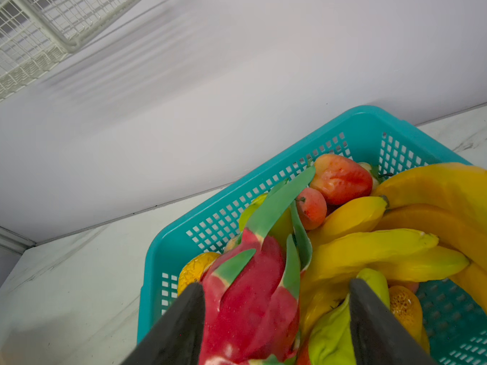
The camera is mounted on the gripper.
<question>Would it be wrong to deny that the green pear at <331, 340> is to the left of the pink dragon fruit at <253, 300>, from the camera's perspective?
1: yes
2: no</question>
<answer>2</answer>
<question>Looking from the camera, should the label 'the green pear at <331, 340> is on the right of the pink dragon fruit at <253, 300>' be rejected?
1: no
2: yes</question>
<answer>1</answer>
